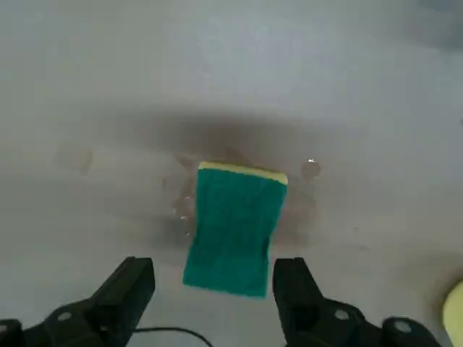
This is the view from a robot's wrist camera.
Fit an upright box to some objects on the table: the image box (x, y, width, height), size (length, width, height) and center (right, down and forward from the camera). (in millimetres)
green sponge: [183, 162, 104, 135]; [100, 66, 34]; [2, 43, 227] mm

